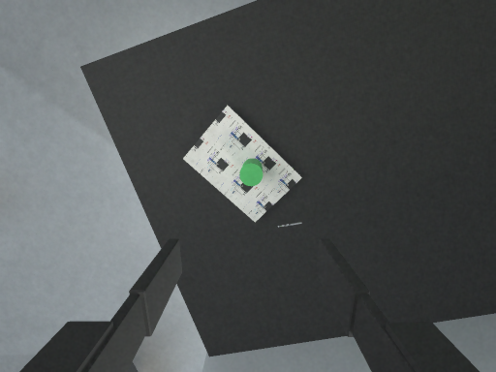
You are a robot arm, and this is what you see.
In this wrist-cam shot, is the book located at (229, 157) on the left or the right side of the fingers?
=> left
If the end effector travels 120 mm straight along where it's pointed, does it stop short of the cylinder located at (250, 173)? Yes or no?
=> yes
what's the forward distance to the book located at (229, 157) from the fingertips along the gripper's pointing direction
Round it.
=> approximately 31 cm
